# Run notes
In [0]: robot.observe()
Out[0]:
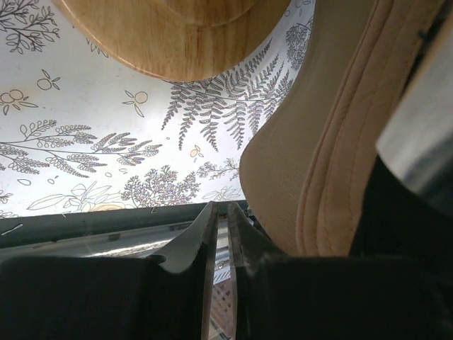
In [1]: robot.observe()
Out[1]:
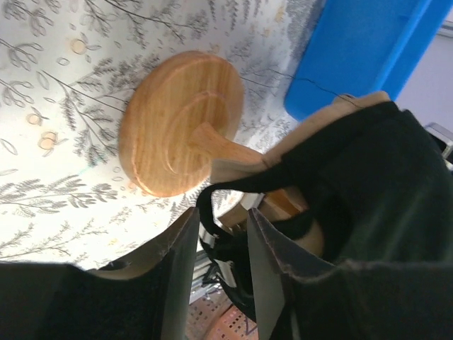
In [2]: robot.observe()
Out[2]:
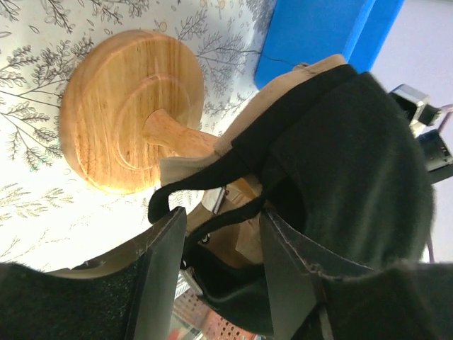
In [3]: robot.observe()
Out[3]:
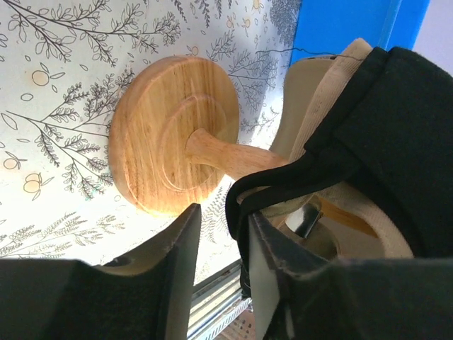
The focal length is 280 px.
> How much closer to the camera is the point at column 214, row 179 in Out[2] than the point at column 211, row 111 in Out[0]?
6 centimetres.
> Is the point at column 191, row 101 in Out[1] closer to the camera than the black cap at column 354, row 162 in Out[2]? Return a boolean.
False
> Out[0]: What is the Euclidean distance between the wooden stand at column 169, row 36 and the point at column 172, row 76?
2 centimetres.
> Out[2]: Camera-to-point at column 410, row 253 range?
15 centimetres.
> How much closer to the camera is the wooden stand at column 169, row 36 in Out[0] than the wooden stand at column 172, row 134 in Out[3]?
10 centimetres.
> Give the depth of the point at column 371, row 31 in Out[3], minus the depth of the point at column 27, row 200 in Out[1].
12 centimetres.
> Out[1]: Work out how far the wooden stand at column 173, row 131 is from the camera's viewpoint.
24 centimetres.
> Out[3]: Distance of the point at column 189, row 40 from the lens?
24 centimetres.
